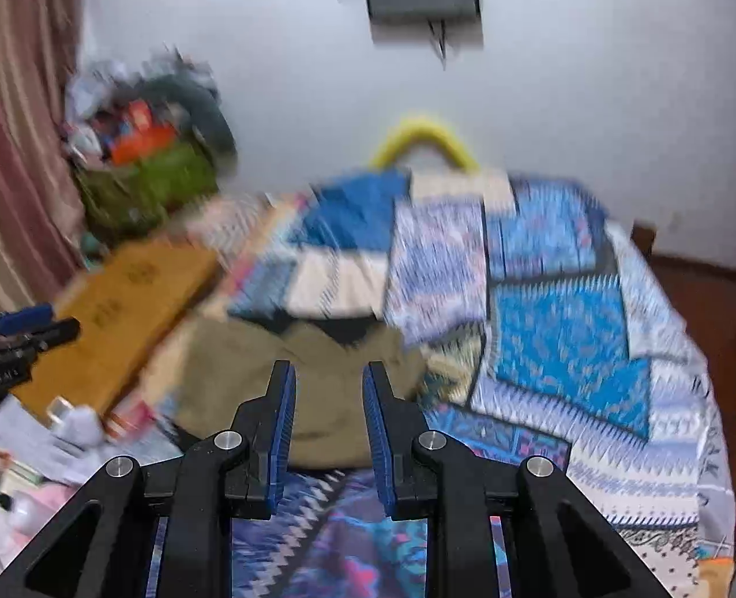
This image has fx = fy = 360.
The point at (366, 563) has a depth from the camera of 216 millimeters.
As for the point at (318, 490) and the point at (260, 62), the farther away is the point at (260, 62).
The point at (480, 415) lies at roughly 310 millimeters from the camera.
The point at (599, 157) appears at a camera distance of 1154 millimeters.
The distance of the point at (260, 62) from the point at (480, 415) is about 1503 millimeters.
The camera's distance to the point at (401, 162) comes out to 1381 millimeters.
